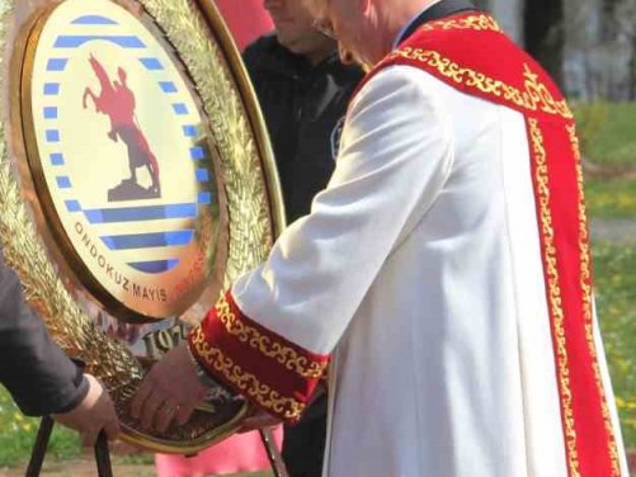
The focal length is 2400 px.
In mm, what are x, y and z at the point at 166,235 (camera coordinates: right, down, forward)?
(-333, -7, 5294)

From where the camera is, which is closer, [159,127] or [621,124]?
[159,127]

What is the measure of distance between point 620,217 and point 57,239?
2767cm

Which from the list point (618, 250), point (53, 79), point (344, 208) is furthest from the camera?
point (618, 250)

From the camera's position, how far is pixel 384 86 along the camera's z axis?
4352 millimetres

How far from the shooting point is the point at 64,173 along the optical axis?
16.4 ft

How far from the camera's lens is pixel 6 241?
4.80 metres

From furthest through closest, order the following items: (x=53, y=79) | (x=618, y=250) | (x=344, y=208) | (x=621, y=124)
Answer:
(x=621, y=124), (x=618, y=250), (x=53, y=79), (x=344, y=208)

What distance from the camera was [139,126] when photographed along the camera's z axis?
17.2 feet

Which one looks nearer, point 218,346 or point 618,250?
point 218,346

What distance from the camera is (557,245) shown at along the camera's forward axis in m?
4.45

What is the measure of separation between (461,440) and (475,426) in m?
0.04

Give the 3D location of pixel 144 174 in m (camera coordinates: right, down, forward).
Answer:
(-0.38, -0.14, 5.24)

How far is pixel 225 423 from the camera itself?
5.11 metres

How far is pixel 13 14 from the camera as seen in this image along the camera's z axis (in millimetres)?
5014

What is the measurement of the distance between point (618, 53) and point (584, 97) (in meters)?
4.76

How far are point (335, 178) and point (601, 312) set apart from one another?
53.6 ft

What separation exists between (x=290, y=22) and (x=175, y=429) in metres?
1.65

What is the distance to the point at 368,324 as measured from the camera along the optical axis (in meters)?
4.36

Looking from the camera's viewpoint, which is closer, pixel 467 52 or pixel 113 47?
pixel 467 52

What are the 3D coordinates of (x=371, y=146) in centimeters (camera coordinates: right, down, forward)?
(10, -16, 431)

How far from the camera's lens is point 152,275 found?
5.23 metres

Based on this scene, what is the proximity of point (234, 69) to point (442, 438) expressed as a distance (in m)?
1.64
